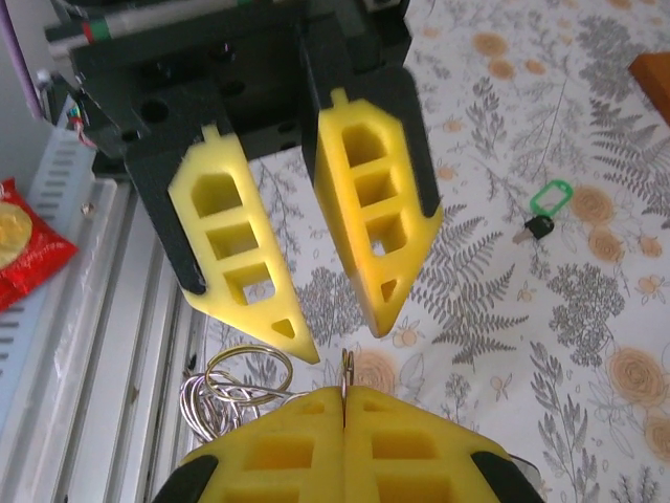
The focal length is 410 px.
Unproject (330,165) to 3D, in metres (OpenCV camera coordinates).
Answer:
(-0.002, -0.022, 0.105)

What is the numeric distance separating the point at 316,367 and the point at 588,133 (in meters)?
0.344

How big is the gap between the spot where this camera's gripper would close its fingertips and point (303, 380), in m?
0.192

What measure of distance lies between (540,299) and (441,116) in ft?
0.638

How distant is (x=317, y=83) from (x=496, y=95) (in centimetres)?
37.0

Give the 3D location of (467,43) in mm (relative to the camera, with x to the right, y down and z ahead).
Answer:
(143, -229, 448)

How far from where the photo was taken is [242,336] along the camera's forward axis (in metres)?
0.288

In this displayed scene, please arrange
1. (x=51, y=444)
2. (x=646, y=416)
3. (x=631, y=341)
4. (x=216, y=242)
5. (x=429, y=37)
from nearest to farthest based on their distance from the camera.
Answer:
(x=216, y=242), (x=51, y=444), (x=646, y=416), (x=631, y=341), (x=429, y=37)

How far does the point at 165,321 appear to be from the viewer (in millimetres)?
292

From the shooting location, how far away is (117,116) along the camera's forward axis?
106 millimetres

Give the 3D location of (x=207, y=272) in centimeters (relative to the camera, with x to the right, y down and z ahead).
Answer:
(-3.2, 0.5, 10.1)

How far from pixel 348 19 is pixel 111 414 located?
0.891ft

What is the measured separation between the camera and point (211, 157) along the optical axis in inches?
3.89

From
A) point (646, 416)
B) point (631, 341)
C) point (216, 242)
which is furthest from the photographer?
point (631, 341)

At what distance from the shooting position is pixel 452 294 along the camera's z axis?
1.020 feet

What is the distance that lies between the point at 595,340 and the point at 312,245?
0.223 meters

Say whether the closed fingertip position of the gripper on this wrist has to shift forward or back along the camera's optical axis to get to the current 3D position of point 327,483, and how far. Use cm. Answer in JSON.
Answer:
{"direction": "back", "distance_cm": 3.7}

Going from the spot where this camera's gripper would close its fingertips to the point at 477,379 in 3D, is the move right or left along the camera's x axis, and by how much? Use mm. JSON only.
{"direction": "right", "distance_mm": 96}

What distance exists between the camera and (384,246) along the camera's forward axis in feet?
0.408

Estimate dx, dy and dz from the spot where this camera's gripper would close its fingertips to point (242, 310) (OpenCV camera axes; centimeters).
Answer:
(-2.5, -2.1, 1.0)

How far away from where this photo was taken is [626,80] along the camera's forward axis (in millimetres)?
434

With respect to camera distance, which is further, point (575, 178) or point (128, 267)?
point (575, 178)

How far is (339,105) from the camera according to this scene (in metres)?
0.103

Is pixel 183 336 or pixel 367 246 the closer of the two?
pixel 367 246

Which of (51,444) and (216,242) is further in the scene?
(51,444)

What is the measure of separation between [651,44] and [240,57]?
22.01 inches

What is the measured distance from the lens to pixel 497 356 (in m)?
0.291
